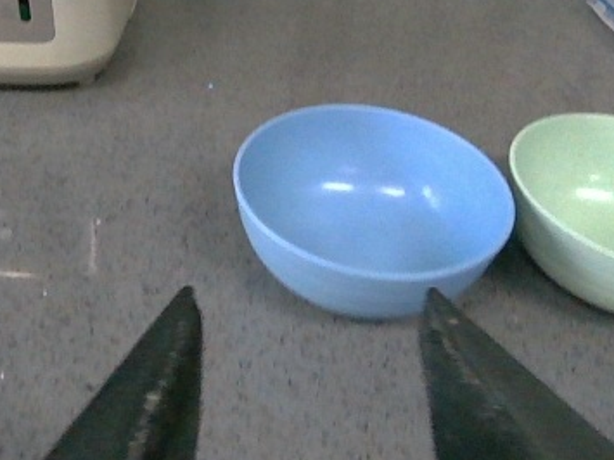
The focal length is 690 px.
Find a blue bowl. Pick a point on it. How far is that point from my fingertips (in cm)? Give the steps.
Where the fingertips would meet: pixel (298, 313), depth ≈ 10.2 cm
Blue bowl: pixel (370, 208), depth ≈ 38.3 cm
Ahead = object depth - fingertip depth = 38.3 - 10.2 = 28.1 cm
Right of the fingertips ≈ 6.5 cm
Down from the fingertips ≈ 0.1 cm
Distance = √(ahead² + right² + down²) = √(28.1² + 6.5² + 0.1²) = 28.8 cm
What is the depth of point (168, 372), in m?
0.079
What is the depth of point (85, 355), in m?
0.309
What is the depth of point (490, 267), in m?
0.371
